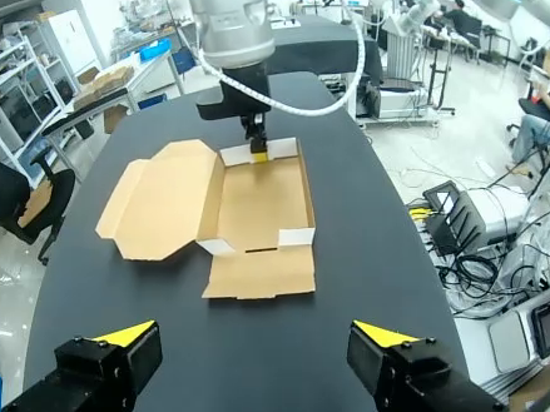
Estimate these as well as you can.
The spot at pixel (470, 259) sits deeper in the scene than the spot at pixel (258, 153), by 44.3 cm.
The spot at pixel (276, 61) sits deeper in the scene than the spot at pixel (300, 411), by 93.5 cm.
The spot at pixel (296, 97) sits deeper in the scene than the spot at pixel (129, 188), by 25.3 cm.
